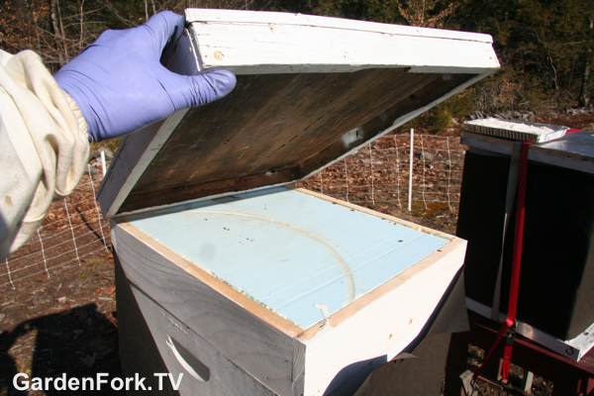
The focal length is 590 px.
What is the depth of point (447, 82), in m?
1.053
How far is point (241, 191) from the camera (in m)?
1.177
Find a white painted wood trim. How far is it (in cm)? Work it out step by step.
Position in the image: (332, 45)
Edge pixels: (192, 33), (495, 56)
Size in the image = √((495 - 192)² + (56 - 33)²) = 304 px
Real size ≈ 37.0 cm
Depth = focal length · real size / size in the image = 590 · 37.0 / 304 = 71.8 cm
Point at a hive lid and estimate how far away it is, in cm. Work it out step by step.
Position in the image: (288, 101)
Edge pixels: (110, 166), (487, 36)
Size in the image = √((487 - 110)² + (166 - 36)²) = 399 px
Real size ≈ 60.4 cm
Depth = focal length · real size / size in the image = 590 · 60.4 / 399 = 89.3 cm
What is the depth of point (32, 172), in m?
0.589
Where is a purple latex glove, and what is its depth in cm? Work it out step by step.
Position in the image: (136, 78)
Edge pixels: (62, 88), (231, 72)
Size in the image = √((231 - 62)² + (88 - 72)²) = 170 px
Real size ≈ 20.4 cm
Depth = focal length · real size / size in the image = 590 · 20.4 / 170 = 70.8 cm
